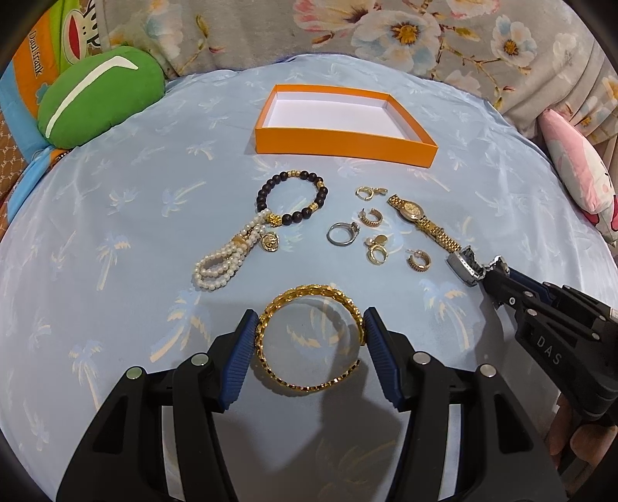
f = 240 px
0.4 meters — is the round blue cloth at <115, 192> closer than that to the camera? yes
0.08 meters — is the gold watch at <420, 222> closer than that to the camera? no
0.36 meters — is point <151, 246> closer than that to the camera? yes
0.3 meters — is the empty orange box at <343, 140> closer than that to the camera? yes
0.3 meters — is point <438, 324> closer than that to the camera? yes
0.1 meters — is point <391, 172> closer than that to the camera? no
